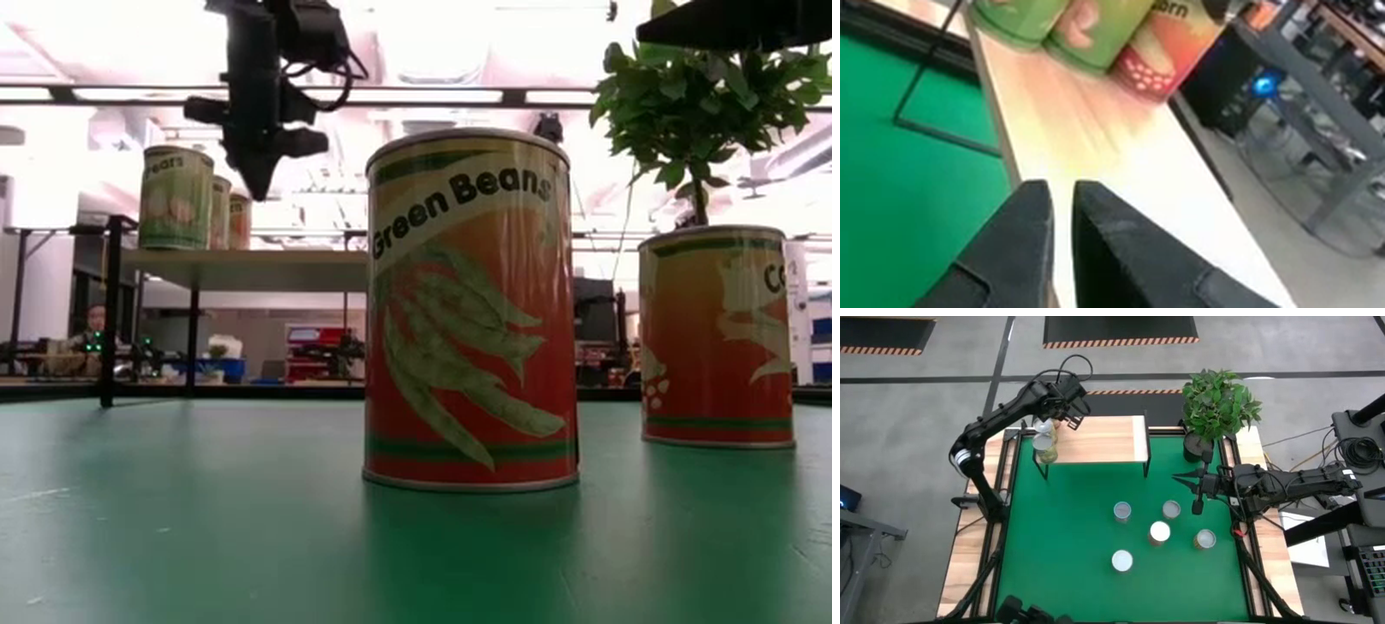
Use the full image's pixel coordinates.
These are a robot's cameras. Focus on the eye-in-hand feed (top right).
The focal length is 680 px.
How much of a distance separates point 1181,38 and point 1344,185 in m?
2.93

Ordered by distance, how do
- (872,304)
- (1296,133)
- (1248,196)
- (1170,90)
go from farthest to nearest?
(1296,133) > (1248,196) > (1170,90) > (872,304)

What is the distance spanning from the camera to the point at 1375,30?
3.67 m

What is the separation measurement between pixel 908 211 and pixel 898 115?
0.13 metres

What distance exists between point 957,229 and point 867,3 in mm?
330

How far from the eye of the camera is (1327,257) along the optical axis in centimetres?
316.3

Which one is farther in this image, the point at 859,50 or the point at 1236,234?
the point at 859,50

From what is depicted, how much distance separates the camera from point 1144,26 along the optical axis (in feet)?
1.83

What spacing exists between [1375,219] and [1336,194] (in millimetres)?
499

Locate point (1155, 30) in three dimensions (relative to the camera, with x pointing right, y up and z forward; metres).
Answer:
(0.033, 0.101, 0.555)

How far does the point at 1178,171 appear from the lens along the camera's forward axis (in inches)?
20.63

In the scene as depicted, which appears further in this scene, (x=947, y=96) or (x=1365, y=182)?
(x=1365, y=182)

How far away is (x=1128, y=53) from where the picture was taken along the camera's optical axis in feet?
1.87

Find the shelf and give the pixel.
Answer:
(1132,185)

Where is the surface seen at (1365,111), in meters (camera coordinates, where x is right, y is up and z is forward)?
(1.191, 0.214, 3.443)

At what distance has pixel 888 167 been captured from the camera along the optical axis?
562 mm

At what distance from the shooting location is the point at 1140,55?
1.855 ft

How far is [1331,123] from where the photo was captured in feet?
12.22
